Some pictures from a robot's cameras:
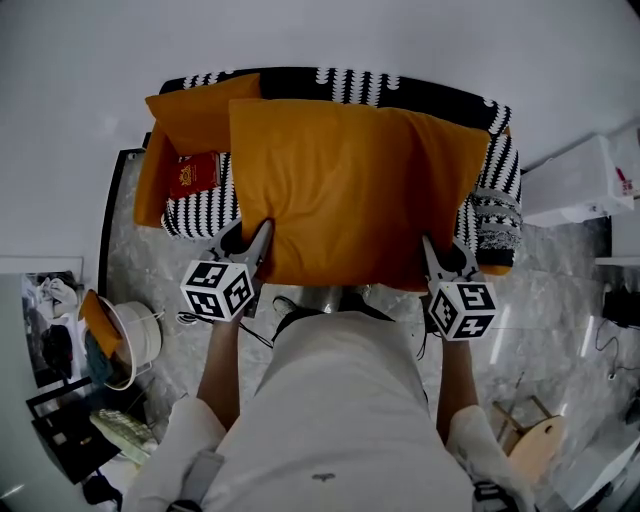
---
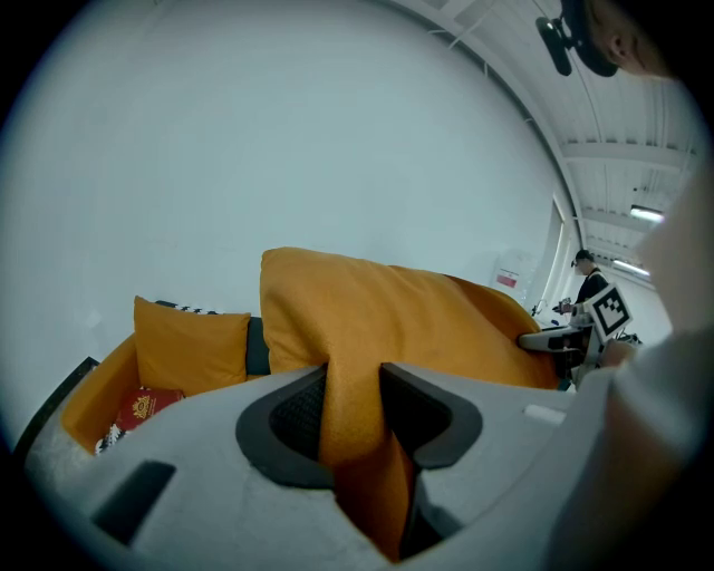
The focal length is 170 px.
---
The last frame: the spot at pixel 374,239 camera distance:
751 mm
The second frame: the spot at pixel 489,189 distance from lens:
879 mm
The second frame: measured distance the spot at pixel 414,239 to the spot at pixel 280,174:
672 mm
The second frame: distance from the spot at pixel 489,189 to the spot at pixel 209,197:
1550 mm
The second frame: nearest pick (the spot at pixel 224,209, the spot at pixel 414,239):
the spot at pixel 224,209
